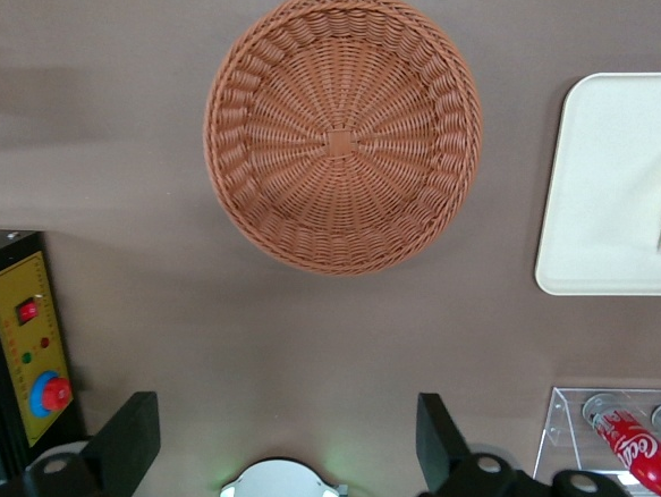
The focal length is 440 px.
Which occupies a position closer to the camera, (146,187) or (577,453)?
(146,187)

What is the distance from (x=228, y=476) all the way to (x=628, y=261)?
65.6 cm

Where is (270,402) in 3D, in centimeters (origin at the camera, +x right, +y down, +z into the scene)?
(-8.9, 22.6, 64.0)

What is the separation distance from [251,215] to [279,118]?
11.4 centimetres

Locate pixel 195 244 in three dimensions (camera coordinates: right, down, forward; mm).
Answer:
(-173, -5, 562)

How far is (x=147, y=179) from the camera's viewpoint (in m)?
0.537

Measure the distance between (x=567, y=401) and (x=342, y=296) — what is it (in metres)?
0.363

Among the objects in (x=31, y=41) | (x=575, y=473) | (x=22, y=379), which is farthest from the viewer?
(x=22, y=379)

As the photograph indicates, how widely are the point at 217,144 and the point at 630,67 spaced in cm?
46.0

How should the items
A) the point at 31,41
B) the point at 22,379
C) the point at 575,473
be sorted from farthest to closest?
the point at 22,379 > the point at 31,41 > the point at 575,473

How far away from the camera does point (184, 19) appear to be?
18.89 inches

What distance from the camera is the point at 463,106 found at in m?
0.452

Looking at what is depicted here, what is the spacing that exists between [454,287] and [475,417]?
0.704ft

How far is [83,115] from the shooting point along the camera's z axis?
51.3 cm

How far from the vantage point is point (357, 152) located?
511mm

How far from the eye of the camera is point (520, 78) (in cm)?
49.5

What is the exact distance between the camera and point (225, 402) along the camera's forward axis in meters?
0.642

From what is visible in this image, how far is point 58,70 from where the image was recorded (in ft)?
1.632

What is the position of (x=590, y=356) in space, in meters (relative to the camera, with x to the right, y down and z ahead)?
(0.360, 0.150, 0.608)

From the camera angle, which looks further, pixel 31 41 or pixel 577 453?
pixel 577 453

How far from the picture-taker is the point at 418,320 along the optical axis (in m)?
0.593

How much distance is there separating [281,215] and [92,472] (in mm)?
434
